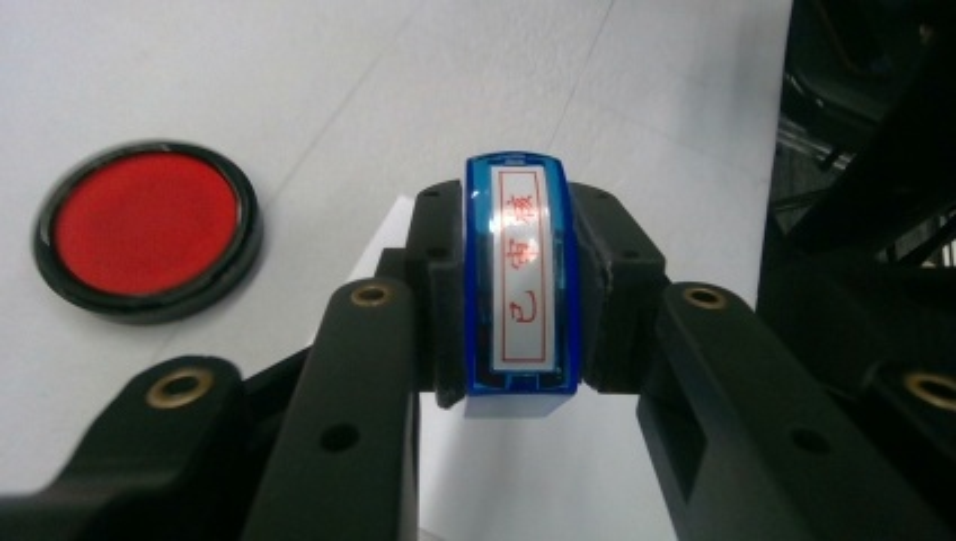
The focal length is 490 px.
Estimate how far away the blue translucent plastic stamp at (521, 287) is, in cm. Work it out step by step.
True span ≈ 4.8 cm
Opposite edges: (521, 154), (521, 393)
Span in pixels = 393 - 154 = 239 px
Distance = focal length × true span / span in pixels = 490 × 4.8 / 239 = 9.8 cm
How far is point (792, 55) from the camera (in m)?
0.66
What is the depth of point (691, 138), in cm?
24.4
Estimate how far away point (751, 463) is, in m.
0.05
